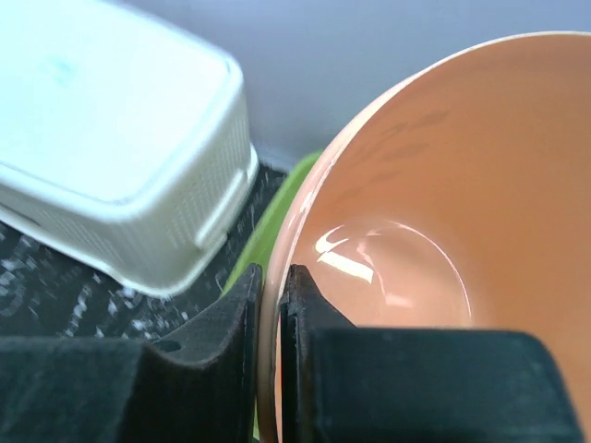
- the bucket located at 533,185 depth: 216 millimeters
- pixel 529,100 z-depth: 183 millimeters
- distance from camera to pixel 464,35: 382 millimeters
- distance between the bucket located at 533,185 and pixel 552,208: 18 millimeters
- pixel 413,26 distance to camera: 393 millimeters
